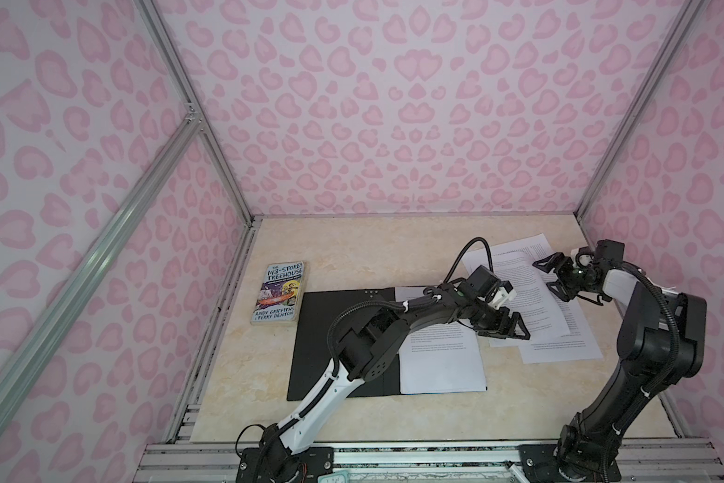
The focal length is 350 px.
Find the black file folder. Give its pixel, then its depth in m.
(316, 304), 1.037 m
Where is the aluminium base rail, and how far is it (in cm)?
(186, 465), 76.3 cm
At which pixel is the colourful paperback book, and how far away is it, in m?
(278, 302), 0.987 m
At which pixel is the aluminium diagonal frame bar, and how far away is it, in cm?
(76, 289), 57.8 cm
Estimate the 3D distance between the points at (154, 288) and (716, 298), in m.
1.27
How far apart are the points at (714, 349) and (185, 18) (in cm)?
140.5
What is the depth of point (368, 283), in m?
1.06
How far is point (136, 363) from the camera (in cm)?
75.7
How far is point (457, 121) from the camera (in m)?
1.00
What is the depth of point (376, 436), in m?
0.79
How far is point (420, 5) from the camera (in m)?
0.80
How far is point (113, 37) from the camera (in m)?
0.70
